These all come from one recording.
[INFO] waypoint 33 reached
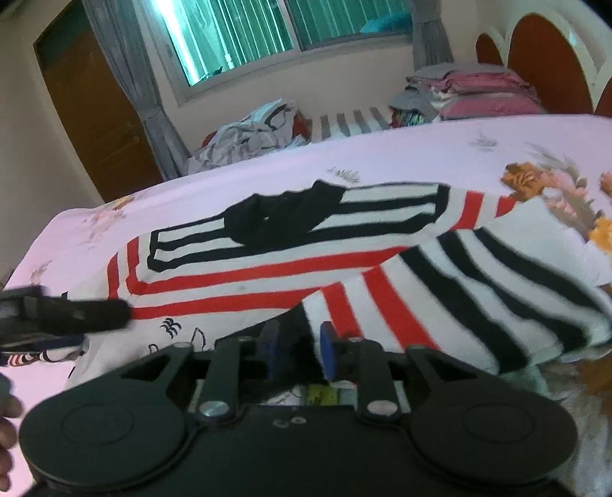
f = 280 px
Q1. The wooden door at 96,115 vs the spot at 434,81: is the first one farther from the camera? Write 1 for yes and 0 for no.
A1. 1

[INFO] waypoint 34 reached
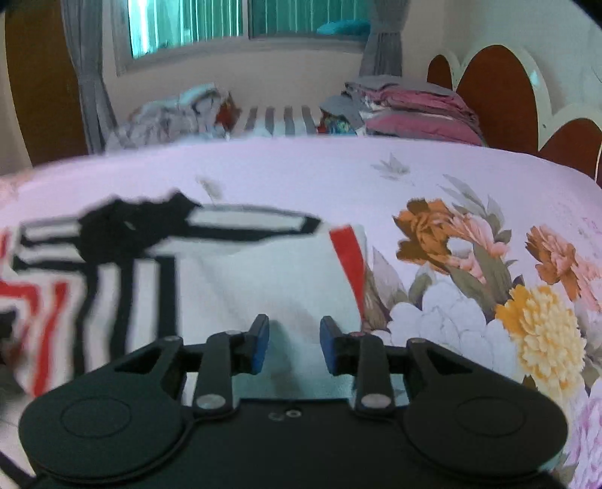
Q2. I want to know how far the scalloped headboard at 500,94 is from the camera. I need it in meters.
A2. 0.777

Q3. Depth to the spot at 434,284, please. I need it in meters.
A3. 0.206

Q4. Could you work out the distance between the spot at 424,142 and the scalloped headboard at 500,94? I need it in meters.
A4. 0.876

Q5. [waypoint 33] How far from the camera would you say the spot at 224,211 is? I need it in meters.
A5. 0.394

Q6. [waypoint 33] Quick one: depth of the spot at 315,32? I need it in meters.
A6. 1.397

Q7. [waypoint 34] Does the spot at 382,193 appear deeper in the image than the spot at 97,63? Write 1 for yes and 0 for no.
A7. 0

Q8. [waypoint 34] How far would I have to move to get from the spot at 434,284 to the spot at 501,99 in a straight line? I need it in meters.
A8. 1.149

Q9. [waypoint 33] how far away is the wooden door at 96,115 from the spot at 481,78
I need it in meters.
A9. 2.439

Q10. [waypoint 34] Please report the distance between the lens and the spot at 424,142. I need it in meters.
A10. 0.404

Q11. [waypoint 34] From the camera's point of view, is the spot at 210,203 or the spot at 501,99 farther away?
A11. spot at 501,99

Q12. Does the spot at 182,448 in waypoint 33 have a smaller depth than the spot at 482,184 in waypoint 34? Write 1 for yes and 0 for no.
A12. 1

